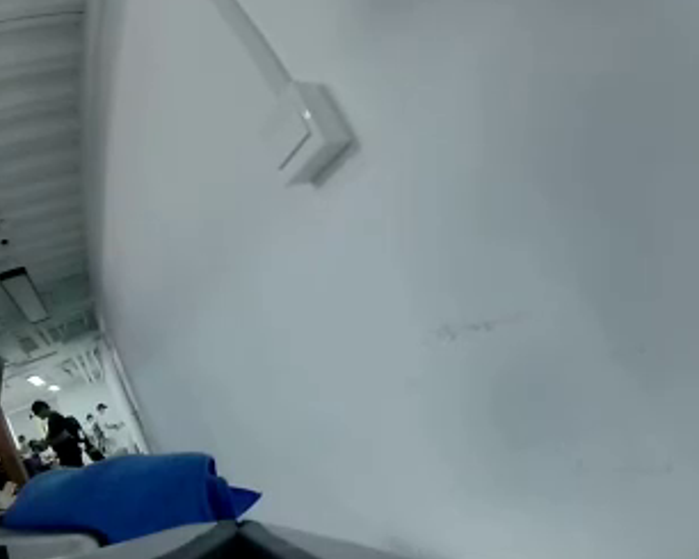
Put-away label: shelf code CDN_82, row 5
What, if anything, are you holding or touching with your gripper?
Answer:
It's unclear; possibly the blue cloth
Length of the straight line joining the cloth near [108, 498] and the spot at [19, 336]? Use mm.
Answer:
Roughly 4906 mm
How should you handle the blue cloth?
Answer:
Grip it gently by a fold and lift it slowly so it doesn't snag or drop.
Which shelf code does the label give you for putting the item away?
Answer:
CDN_82
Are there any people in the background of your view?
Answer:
Yes, a few people are visible in the background at the lower left.
